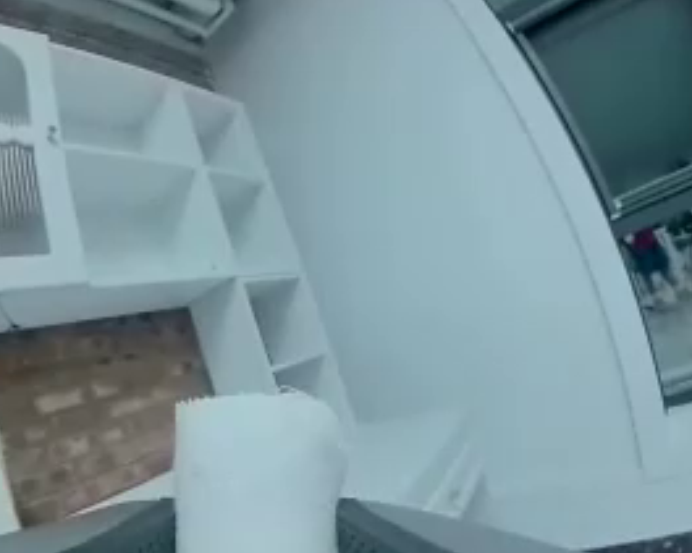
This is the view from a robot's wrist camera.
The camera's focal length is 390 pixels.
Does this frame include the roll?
Yes
